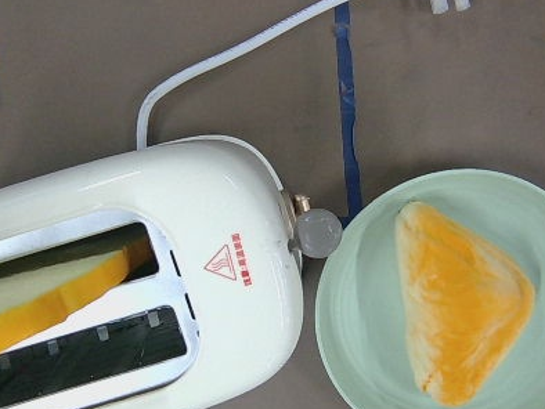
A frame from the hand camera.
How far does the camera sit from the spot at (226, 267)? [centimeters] approximately 28.9 centimeters
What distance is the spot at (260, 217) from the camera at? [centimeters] approximately 29.1 centimeters
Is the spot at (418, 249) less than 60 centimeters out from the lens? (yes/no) yes
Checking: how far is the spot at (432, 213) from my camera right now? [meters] approximately 0.417 meters
